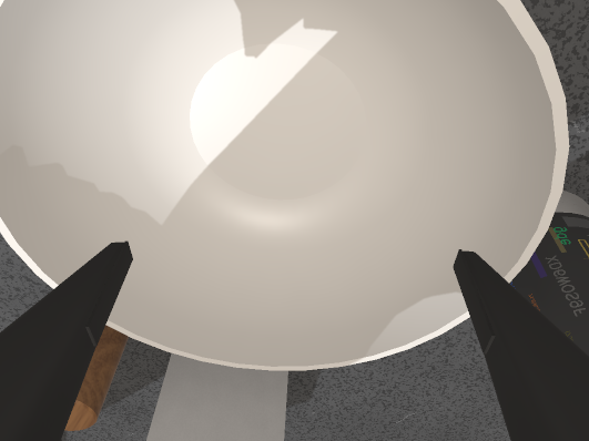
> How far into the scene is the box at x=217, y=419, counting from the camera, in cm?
about 24.3 cm
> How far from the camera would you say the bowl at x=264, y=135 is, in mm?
about 165 mm
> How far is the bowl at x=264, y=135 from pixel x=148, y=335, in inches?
about 3.4 in
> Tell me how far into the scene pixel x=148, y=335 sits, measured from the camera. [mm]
about 170 mm
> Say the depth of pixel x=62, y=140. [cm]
about 14.2 cm
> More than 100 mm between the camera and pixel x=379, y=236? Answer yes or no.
yes
